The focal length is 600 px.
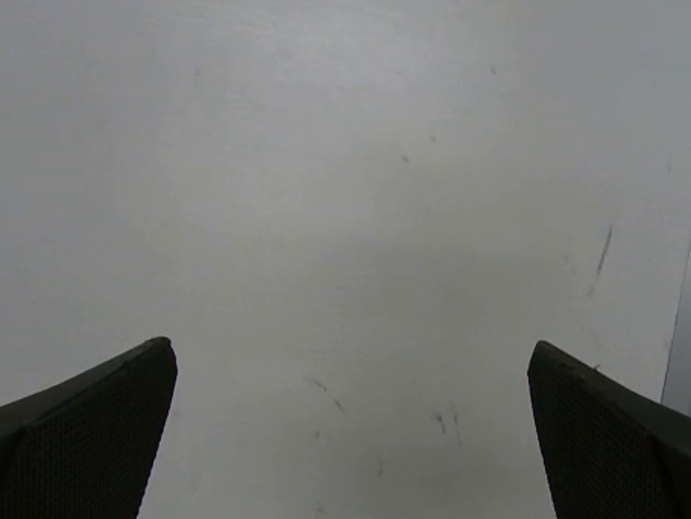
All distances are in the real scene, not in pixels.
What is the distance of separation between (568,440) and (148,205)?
35.3 centimetres

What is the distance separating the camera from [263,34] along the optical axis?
0.393 m

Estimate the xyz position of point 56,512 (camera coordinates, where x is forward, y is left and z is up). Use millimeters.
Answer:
(95, 46, -41)

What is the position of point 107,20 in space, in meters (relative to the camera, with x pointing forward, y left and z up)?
(0.402, 0.156, 0.156)

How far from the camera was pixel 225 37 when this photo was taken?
1.297 ft

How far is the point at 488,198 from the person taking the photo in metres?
0.388

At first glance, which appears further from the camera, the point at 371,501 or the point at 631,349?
the point at 371,501

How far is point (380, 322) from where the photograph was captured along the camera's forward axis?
0.402 metres

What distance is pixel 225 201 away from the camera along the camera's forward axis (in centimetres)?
40.5

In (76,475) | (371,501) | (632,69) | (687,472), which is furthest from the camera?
(371,501)

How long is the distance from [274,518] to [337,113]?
287mm

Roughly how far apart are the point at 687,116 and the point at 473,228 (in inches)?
6.04

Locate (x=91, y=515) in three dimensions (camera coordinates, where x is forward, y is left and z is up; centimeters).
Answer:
(10.6, 4.5, -4.6)

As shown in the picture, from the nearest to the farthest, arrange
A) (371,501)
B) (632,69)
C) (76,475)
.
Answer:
(76,475) < (632,69) < (371,501)

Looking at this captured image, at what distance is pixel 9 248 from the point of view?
42.3 cm

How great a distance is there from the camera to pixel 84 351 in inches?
16.71

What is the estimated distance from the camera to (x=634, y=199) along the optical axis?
37.9 cm

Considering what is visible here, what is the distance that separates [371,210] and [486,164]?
0.081m

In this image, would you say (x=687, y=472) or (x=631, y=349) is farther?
(x=631, y=349)

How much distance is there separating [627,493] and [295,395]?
0.338 meters

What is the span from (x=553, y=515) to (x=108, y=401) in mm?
378

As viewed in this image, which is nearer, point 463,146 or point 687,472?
point 687,472

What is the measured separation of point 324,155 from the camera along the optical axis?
1.299 ft
